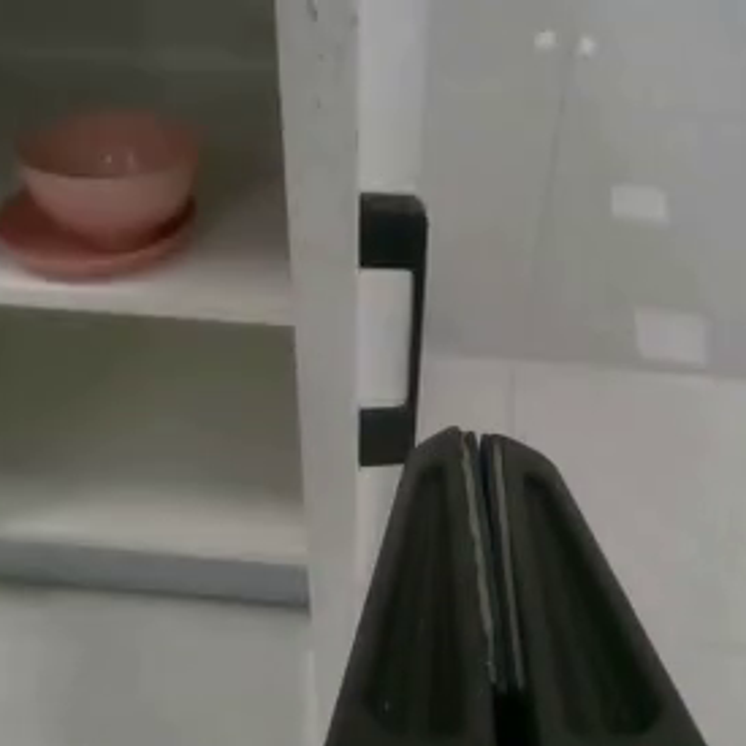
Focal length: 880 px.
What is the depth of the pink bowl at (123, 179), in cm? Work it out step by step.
Actual span ≈ 13.5 cm
Edge pixels: (25, 179), (193, 179)
Apparent span = 193 − 25 = 168 px
Depth = focal length × actual span ÷ apparent span = 880 × 13.5 ÷ 168 = 70.7 cm
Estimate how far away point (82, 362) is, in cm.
113.6
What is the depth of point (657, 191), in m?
1.21
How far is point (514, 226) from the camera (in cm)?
126.3
